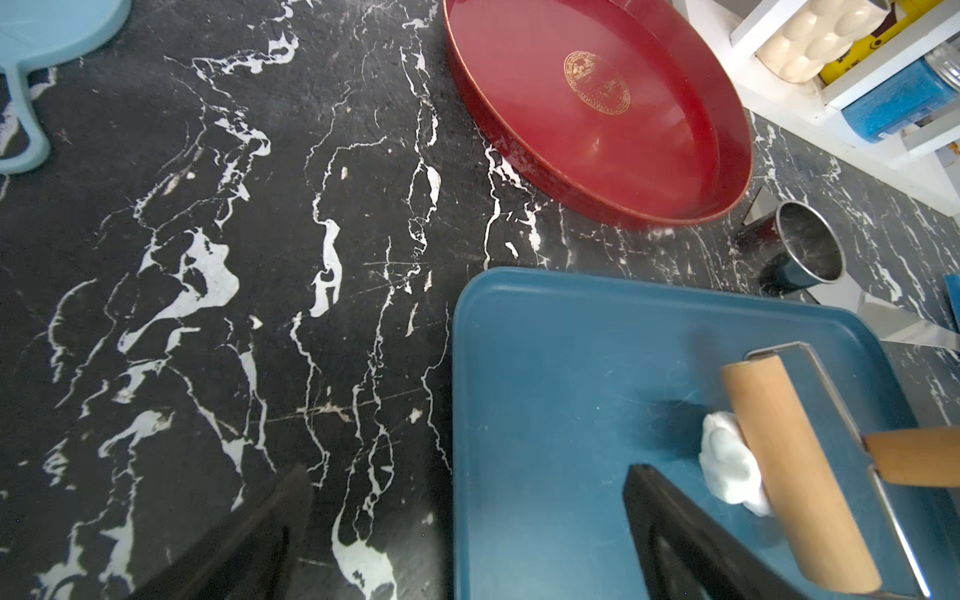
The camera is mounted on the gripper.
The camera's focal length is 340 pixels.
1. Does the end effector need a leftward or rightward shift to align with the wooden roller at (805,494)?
right
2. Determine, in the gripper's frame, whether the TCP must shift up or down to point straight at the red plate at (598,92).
You'd move up.
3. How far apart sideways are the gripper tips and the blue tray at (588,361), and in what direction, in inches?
Close to 2.8 inches to the right.
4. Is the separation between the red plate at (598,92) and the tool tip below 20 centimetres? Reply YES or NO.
NO
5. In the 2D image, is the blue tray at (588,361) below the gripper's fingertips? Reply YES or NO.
NO.
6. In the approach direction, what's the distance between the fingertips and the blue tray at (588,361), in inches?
Around 4.0 inches forward.
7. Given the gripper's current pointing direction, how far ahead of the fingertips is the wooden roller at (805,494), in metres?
0.042 metres.
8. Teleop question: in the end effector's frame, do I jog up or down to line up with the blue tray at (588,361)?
The gripper should go down.
